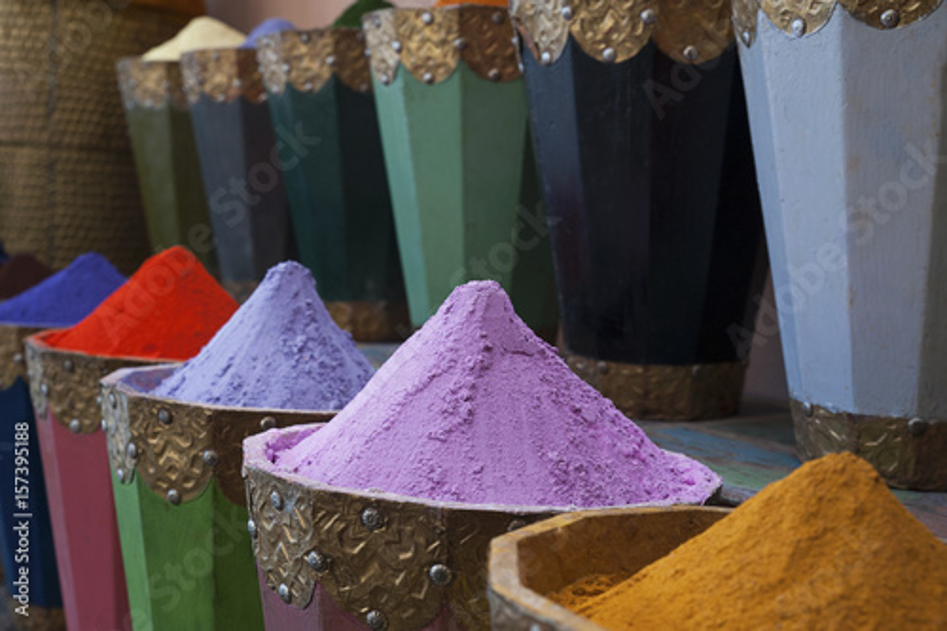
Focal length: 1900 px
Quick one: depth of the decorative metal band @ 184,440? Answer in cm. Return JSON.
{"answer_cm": 156.0}
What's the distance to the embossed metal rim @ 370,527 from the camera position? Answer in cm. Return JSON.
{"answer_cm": 126.0}
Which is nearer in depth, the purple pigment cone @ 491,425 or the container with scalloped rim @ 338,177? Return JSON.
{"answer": "purple pigment cone"}
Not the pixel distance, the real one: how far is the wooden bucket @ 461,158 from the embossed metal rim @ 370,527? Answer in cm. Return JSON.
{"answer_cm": 91.4}
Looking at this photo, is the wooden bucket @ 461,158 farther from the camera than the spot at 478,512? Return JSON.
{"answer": true}
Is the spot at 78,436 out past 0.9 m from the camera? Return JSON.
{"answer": true}
